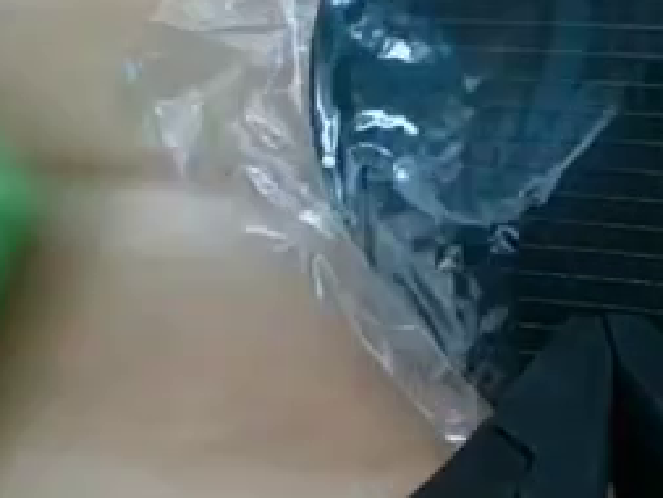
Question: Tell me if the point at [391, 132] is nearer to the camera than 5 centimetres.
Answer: no

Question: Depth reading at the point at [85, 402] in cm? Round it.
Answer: 14 centimetres

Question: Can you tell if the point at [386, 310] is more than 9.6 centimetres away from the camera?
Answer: yes

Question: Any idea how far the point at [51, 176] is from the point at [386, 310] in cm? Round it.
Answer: 6 centimetres

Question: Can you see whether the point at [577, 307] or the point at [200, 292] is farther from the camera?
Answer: the point at [200, 292]

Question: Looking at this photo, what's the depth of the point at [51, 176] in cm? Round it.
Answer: 14 centimetres

